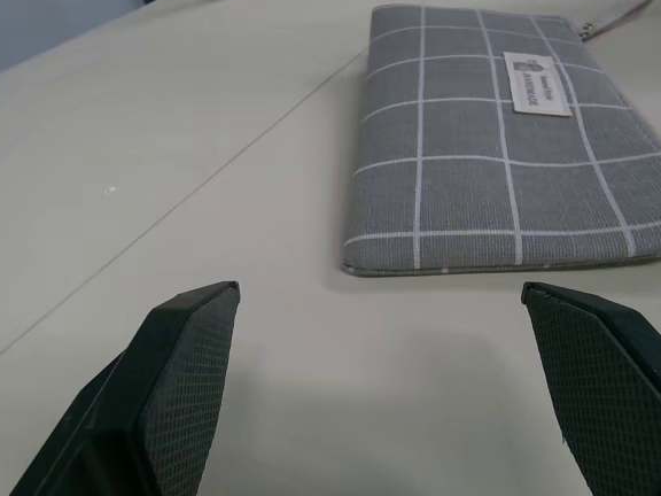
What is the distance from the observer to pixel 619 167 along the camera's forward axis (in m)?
0.17

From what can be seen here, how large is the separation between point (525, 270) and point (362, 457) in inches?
3.34

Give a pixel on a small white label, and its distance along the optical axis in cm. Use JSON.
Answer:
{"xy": [536, 83], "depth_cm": 21.1}

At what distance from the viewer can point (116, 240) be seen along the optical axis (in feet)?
0.70

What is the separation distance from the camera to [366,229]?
0.17 metres

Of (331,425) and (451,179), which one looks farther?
(451,179)

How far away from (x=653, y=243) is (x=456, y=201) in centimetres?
6.5

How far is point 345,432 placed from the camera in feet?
0.40

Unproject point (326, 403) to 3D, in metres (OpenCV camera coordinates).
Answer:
(-0.001, 0.044, 0.128)

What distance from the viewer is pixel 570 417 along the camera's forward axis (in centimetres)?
8.1

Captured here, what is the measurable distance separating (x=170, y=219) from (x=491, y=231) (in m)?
0.15

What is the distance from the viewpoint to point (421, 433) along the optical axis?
11.5cm

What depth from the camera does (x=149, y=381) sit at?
0.06 metres

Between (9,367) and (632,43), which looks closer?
(9,367)

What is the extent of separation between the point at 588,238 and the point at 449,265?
4.6 centimetres

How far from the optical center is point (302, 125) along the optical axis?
266 millimetres

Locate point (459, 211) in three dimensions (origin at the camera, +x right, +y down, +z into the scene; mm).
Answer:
(46, -13, 162)

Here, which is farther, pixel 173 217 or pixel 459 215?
pixel 173 217
